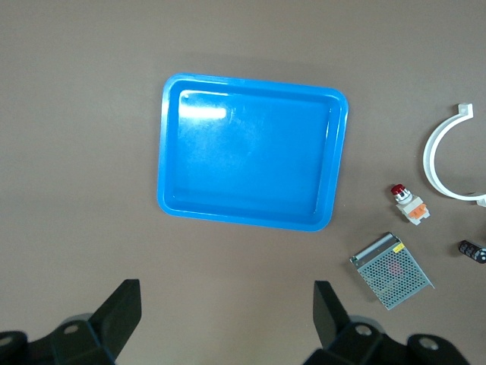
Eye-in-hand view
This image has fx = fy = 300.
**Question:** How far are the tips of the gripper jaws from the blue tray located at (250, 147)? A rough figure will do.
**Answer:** Distance from the fingertips to the blue tray: 43 cm.

